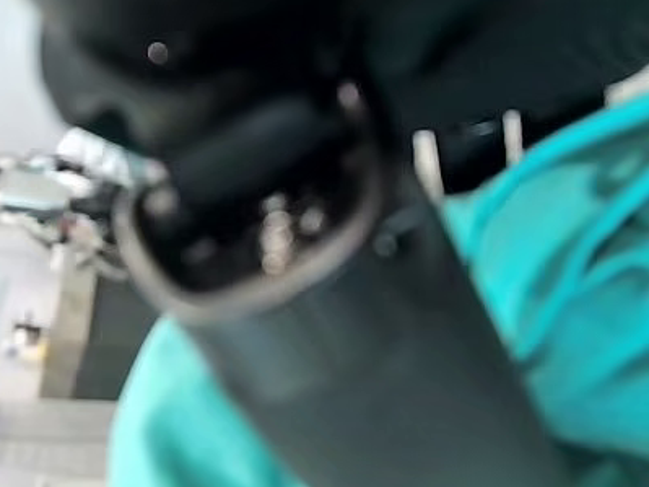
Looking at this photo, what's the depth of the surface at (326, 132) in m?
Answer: 0.062 metres
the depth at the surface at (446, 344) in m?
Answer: 0.069 metres
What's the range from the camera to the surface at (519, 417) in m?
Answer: 0.081 metres
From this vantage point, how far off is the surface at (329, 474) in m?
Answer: 0.078 metres
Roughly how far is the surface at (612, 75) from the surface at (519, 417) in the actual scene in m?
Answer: 0.055 metres
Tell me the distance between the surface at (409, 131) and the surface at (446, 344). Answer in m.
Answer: 0.032 metres
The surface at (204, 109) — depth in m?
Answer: 0.060 metres
